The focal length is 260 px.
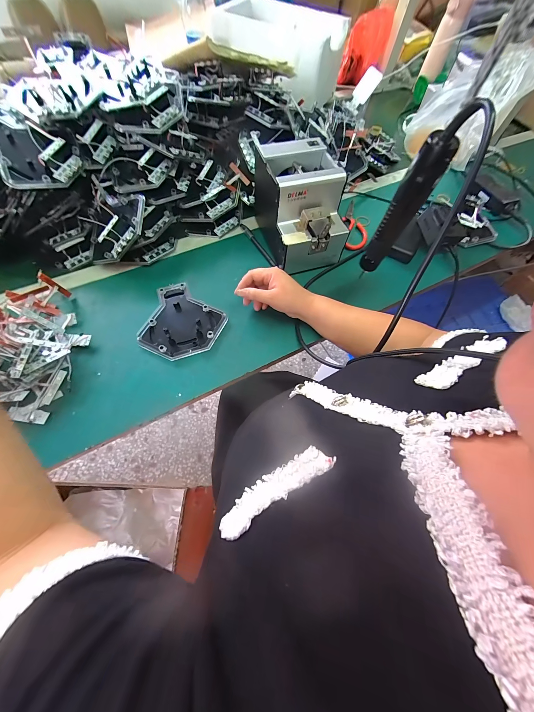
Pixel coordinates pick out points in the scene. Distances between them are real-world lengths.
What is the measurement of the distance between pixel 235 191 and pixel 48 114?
32.4 cm

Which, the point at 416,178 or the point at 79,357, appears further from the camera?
the point at 79,357

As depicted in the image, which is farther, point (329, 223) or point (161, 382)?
point (329, 223)

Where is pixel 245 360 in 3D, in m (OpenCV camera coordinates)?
(-0.037, 0.007, 0.439)

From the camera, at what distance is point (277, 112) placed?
1.876ft

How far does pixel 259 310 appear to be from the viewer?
472 mm

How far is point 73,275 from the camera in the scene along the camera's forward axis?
499mm

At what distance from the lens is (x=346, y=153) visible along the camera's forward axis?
0.629 metres

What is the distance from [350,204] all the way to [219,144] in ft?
1.105

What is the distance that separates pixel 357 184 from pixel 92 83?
23.06 inches

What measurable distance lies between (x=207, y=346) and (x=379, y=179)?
25.33 inches

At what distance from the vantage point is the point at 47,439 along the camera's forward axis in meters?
0.366

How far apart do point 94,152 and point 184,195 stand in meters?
0.170

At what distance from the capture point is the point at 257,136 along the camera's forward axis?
58.0 centimetres

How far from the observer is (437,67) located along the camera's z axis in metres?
0.974

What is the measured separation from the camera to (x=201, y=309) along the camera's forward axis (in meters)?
0.466

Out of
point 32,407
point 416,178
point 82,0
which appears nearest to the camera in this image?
point 416,178

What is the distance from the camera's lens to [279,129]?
56.7 cm

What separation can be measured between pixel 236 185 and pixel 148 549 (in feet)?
2.932

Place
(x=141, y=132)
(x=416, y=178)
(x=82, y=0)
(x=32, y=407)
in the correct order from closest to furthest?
(x=416, y=178)
(x=32, y=407)
(x=141, y=132)
(x=82, y=0)

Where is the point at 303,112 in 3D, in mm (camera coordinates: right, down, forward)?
(86, -572, 602)

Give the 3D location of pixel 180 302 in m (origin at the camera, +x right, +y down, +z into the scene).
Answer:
(-0.160, -0.099, 0.472)

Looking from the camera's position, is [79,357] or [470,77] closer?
[79,357]
